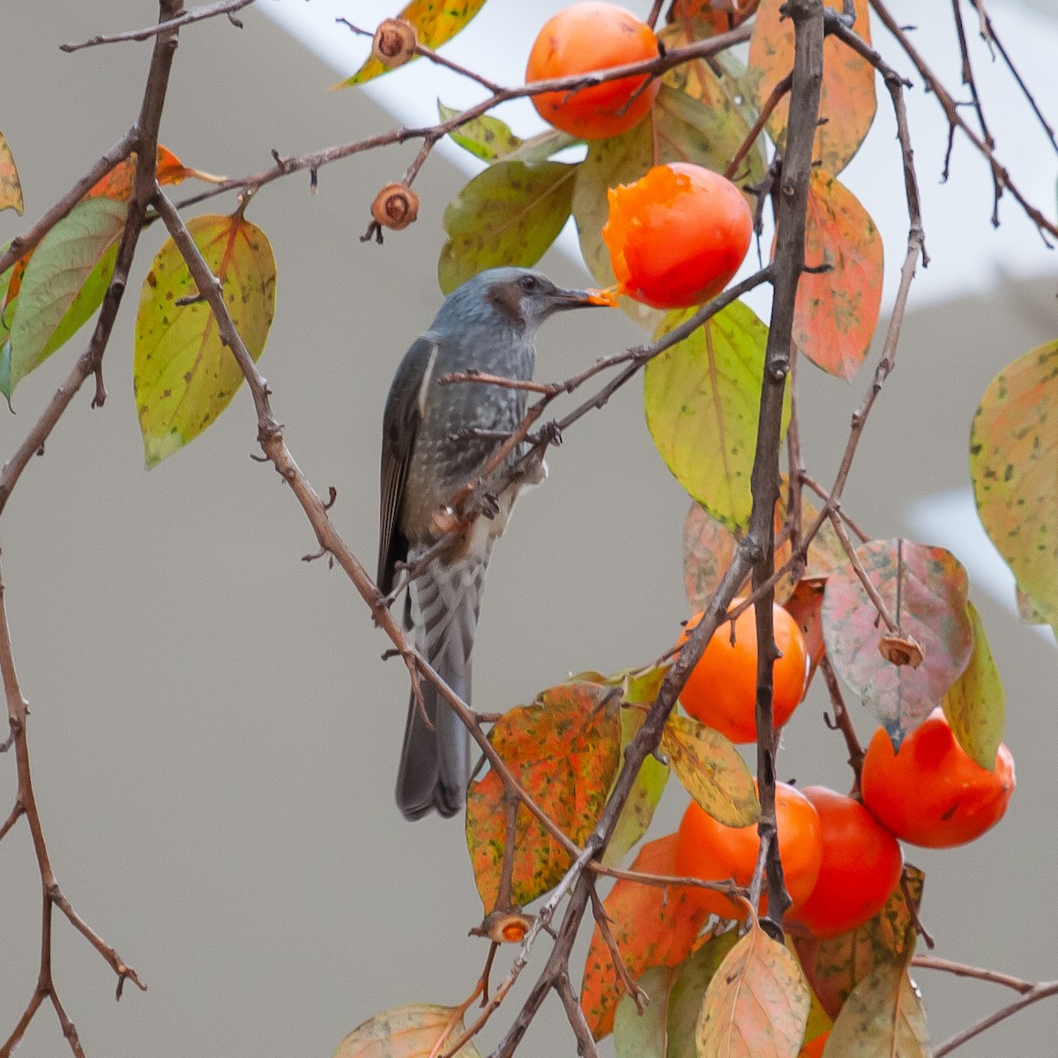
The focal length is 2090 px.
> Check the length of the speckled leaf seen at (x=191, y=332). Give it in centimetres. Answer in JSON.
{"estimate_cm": 12.0}
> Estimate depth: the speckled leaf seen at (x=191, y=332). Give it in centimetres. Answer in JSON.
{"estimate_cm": 93.6}
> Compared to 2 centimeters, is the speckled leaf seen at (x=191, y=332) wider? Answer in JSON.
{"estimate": true}
